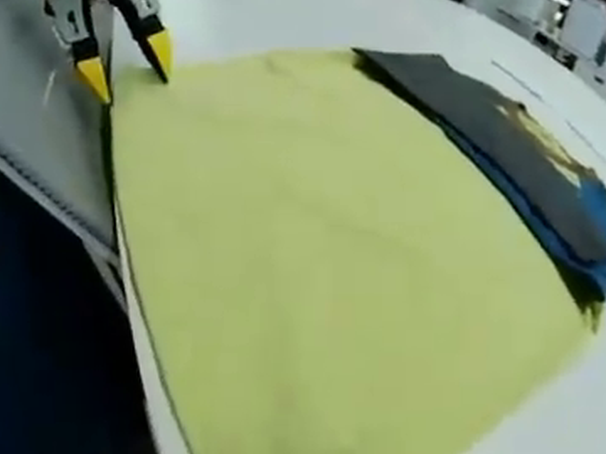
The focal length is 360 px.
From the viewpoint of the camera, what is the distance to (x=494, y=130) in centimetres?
29.6

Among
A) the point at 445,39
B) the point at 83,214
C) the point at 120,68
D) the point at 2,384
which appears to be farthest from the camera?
the point at 445,39

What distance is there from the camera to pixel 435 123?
28.8 cm

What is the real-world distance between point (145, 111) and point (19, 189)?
0.453 ft

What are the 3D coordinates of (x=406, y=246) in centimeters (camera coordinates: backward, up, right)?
(-18.8, -0.9, 5.6)

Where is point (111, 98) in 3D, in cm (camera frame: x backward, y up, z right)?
(-27.4, 12.4, -16.3)

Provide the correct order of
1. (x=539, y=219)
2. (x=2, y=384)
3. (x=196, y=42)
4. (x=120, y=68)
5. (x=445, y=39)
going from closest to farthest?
1. (x=2, y=384)
2. (x=539, y=219)
3. (x=120, y=68)
4. (x=196, y=42)
5. (x=445, y=39)

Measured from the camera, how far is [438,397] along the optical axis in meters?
0.133

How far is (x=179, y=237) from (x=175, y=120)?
4.67 inches

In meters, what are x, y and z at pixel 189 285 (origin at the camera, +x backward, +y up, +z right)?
(-0.157, -0.026, -0.052)

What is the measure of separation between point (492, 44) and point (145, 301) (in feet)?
2.620

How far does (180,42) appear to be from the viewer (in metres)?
0.376

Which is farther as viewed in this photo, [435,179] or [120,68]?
[120,68]

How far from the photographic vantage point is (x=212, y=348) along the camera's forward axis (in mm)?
138

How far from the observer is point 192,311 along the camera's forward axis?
14.8 centimetres

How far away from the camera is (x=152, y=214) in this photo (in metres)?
0.184

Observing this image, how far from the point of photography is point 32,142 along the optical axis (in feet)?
0.465

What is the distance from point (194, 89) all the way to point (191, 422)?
0.858 ft

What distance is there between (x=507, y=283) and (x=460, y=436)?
0.314ft

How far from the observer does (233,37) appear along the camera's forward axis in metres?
0.389

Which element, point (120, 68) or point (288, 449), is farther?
point (120, 68)

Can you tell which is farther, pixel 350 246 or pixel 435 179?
pixel 435 179

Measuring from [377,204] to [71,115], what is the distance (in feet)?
0.716
